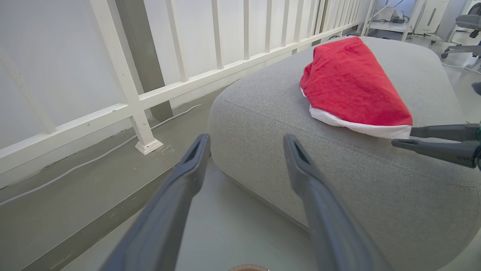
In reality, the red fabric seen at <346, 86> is 107 mm wide.
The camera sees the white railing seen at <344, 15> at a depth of 1741 mm.
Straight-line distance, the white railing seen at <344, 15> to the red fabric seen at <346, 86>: 1974 mm.
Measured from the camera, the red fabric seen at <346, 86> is 298 mm away.
